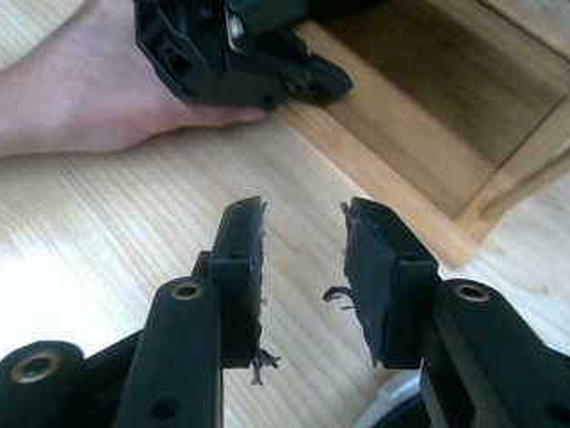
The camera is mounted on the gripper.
So how far away from us is pixel (x=175, y=77) in this picture? Answer: 17.8 cm
I need to know: is pixel (x=154, y=148) over 45 cm from the camera? Write 1 for yes and 0 for no. Answer: 0
If you measured straight from pixel (x=355, y=143) to pixel (x=25, y=186) with a ruler, what would you get? Answer: 20.7 cm
